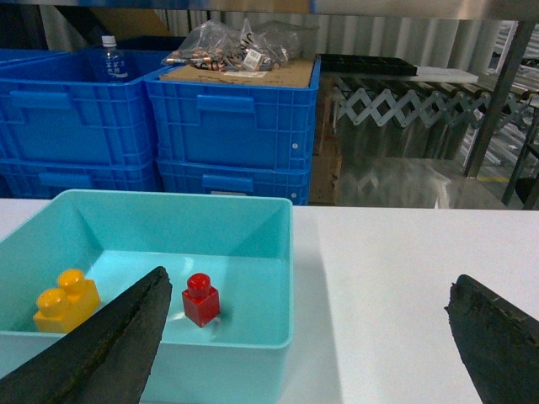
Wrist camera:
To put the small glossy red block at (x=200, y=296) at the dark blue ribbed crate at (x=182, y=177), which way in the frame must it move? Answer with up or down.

up

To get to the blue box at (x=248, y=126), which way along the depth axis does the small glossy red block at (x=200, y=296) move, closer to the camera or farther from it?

farther

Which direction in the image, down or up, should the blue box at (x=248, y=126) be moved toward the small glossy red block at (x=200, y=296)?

down

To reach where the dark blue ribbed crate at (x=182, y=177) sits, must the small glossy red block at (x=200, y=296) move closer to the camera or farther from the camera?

farther

